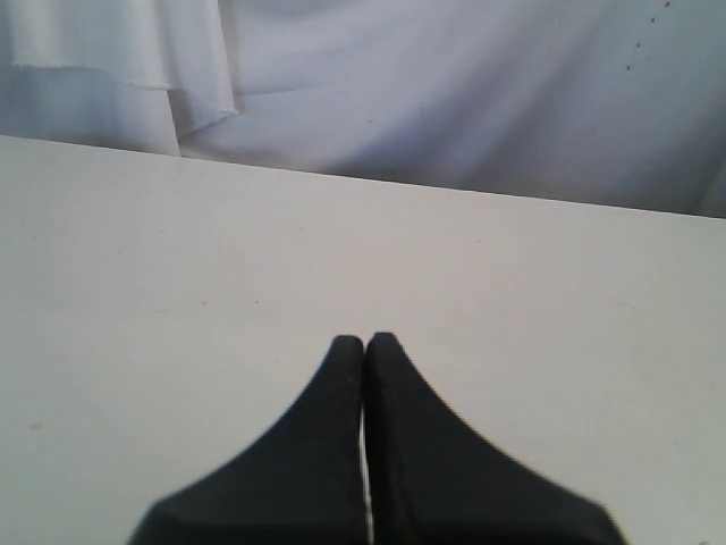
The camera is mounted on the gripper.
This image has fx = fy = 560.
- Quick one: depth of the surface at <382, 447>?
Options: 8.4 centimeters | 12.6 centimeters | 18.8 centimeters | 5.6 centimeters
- 8.4 centimeters
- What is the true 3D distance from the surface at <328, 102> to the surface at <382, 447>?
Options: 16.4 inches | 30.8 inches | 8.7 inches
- 30.8 inches
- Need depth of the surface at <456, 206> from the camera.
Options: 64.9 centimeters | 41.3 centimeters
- 64.9 centimeters
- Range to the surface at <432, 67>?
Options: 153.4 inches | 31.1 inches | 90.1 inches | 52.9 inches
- 31.1 inches
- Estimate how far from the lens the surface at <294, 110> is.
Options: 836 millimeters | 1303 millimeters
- 836 millimeters
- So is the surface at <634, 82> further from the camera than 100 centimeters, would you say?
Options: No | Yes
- No
